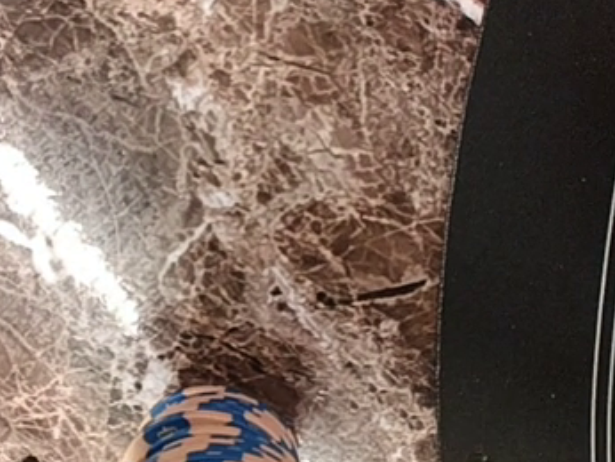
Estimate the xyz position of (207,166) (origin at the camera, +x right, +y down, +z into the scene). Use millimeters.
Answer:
(-23, -15, 139)

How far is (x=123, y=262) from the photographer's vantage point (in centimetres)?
14.1

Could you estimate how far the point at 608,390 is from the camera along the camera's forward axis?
15.2 cm

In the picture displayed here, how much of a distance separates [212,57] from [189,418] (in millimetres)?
81

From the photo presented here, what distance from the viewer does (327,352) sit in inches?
5.81

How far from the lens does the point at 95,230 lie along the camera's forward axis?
0.140m

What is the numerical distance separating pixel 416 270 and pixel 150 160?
2.70 inches

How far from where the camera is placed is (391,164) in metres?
0.141

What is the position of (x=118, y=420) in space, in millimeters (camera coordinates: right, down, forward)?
(-48, 50, 148)

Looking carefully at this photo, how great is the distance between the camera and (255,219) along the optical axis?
141 mm

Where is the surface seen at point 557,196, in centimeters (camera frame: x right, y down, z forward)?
(6.2, -0.8, 14.3)

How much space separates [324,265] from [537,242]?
0.175ft

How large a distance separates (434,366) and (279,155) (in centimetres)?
6.5

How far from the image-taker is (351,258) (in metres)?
0.144

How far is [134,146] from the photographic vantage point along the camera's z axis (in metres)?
0.137

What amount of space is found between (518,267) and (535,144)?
0.030 meters

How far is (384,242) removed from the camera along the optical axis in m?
0.144

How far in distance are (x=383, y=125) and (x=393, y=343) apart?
0.174 feet
